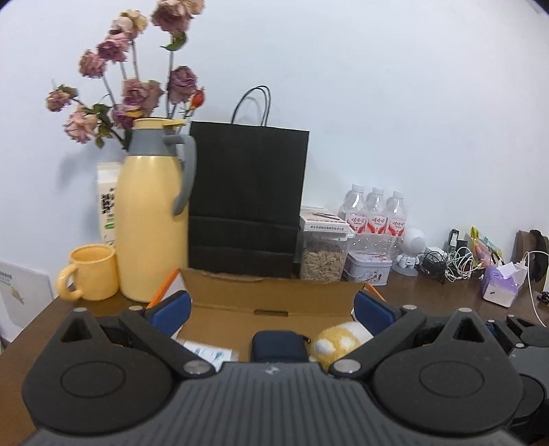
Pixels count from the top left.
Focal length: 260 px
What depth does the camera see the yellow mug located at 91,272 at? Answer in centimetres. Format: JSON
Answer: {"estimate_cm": 35.3}
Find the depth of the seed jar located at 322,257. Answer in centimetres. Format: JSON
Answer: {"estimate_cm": 55.3}
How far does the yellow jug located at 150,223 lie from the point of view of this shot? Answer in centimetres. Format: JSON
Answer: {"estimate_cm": 37.3}
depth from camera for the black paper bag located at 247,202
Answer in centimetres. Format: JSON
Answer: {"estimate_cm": 53.0}
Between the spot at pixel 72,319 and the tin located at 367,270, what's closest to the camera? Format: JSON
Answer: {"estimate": "spot at pixel 72,319"}
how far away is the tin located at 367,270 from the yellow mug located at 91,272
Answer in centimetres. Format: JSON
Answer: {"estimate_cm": 57.0}
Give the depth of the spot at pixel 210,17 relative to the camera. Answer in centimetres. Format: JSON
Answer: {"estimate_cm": 49.3}
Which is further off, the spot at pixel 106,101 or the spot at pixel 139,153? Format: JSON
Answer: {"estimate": "spot at pixel 106,101"}
